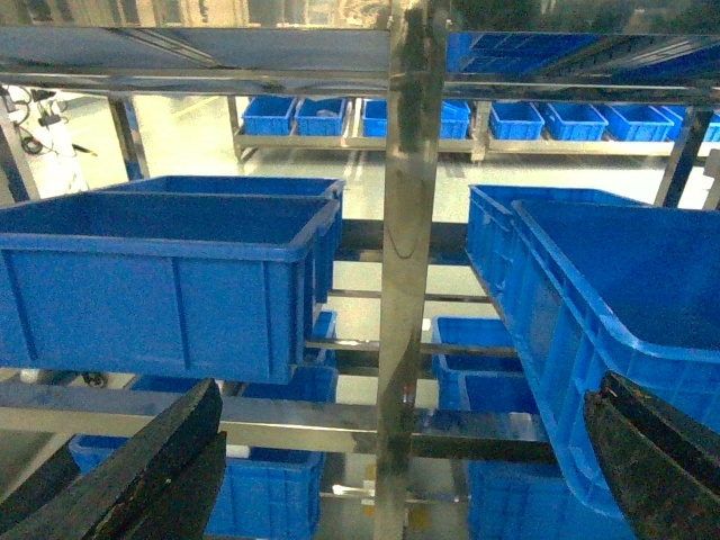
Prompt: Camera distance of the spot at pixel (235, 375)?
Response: about 0.539 m

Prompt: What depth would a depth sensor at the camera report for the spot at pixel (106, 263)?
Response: about 0.493 m

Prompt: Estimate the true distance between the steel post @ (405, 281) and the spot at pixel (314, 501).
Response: about 0.581 m

